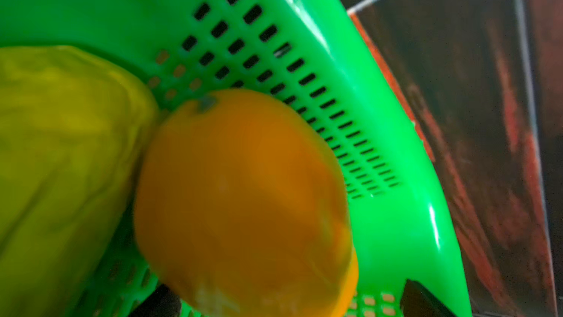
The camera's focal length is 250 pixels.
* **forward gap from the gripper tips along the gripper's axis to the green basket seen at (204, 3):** 2.6 centimeters
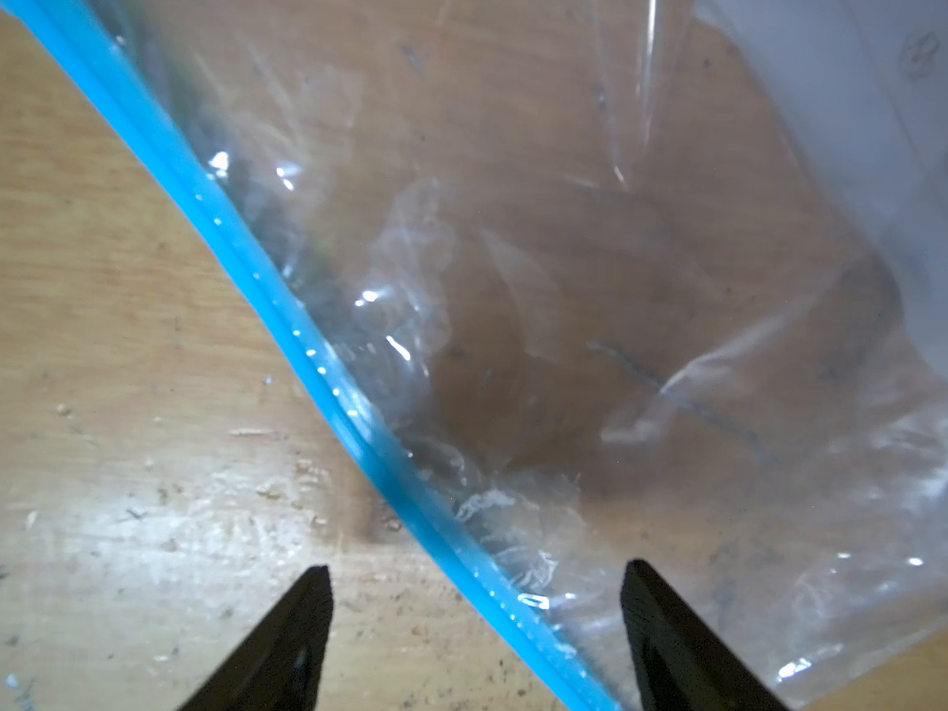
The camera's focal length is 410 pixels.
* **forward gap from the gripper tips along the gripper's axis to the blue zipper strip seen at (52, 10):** 3.4 centimeters
